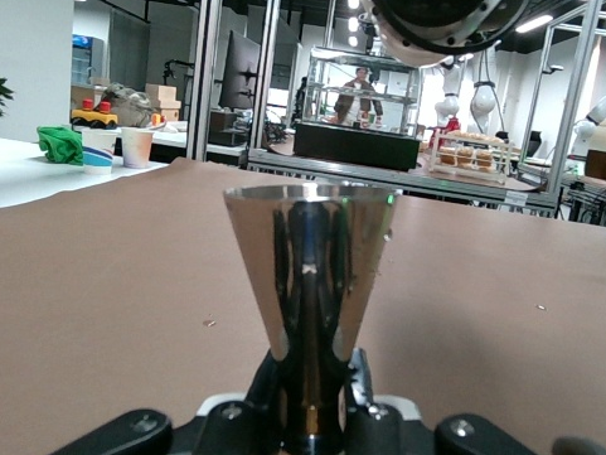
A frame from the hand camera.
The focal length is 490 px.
Question: The measuring cup at (308,280) — depth? [centimeters] Tell me briefly.
Answer: The depth at the measuring cup at (308,280) is 11.5 centimeters.

Question: please estimate depth for the spot at (479,243)
[centimeters] Answer in a sentence.
Answer: Looking through the camera, the spot at (479,243) is about 80.9 centimeters away.

Question: Tell me the distance from the viewpoint to the spot at (178,372). [centimeters] Answer in a sentence.
Answer: The spot at (178,372) appears at a camera distance of 33.3 centimeters.

Question: Depth order question: does the spot at (459,150) come after the spot at (115,164) going away from the camera? Write 1 for yes and 0 for no.
Answer: 1

